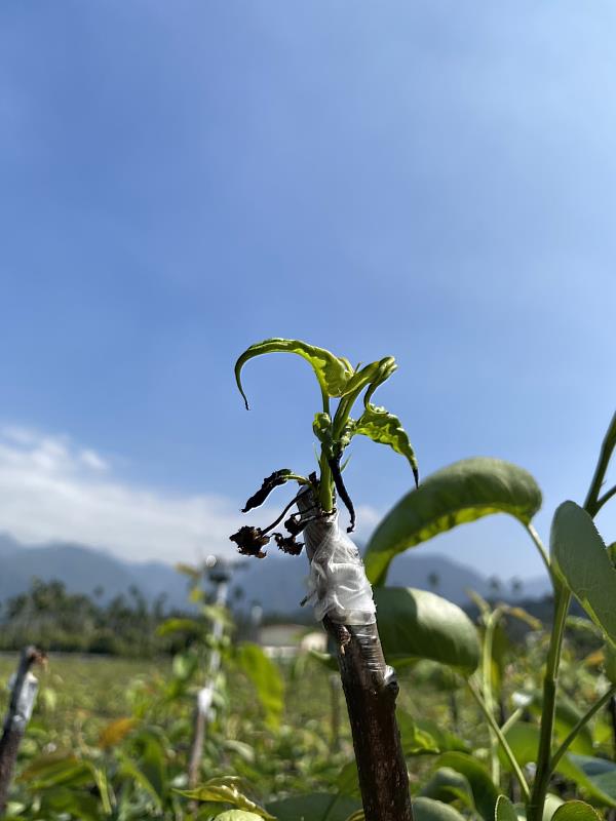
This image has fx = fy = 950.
**depth from camera for the plastic ribbon on branch near (x=335, y=571)**
I'd estimate 342 millimetres.

**Tell me how far into the scene the surface at (x=367, y=650) sits, measured from the camera.**
It's about 339 millimetres away.

**How far does the thin twig near (x=501, y=741) lie from the point of view of this shot?**
The camera is 451 millimetres from the thin twig near (x=501, y=741).

**Is the surface at (x=490, y=486) set back farther from the camera than the surface at (x=337, y=553)? Return a boolean.**
true

